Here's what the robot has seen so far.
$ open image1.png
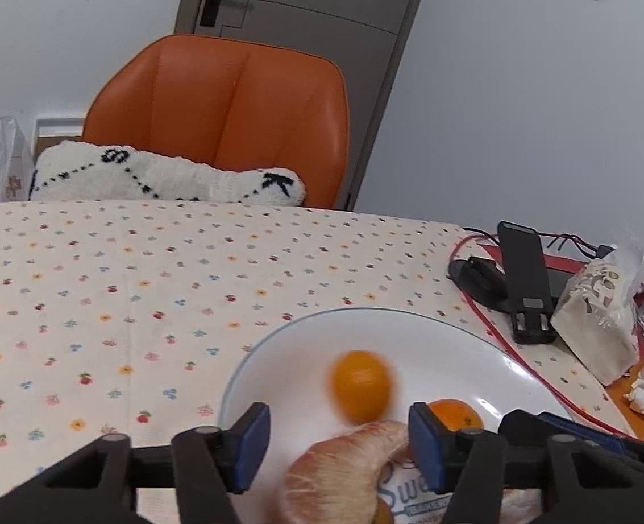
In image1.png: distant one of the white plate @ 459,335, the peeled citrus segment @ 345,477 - The white plate.
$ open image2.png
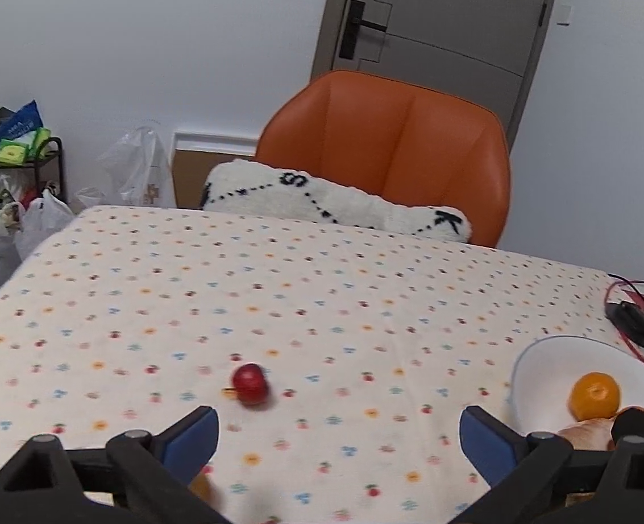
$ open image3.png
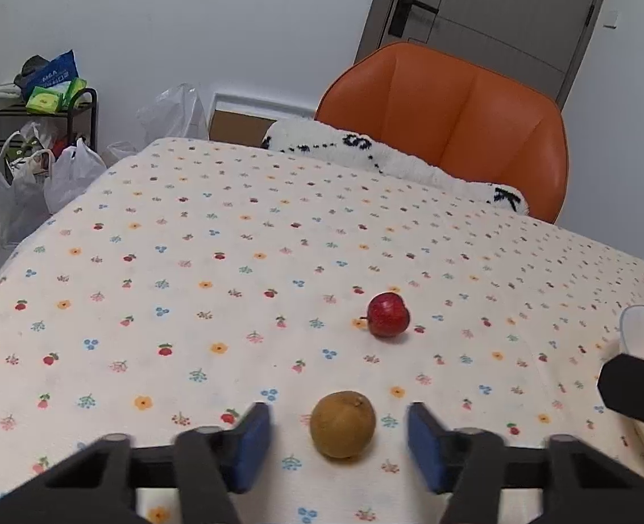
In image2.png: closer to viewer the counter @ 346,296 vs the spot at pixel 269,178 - The counter @ 346,296.
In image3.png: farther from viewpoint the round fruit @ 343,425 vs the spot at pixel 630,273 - The spot at pixel 630,273.
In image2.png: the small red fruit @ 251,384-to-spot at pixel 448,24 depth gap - 118.0 cm.
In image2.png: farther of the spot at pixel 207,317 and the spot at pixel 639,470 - The spot at pixel 207,317.
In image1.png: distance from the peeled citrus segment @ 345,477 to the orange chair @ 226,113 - 68.2 cm.
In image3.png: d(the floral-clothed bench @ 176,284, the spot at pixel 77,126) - 161.2 cm.
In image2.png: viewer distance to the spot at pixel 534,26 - 139.5 cm.
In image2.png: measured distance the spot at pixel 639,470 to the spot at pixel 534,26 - 186.4 cm.
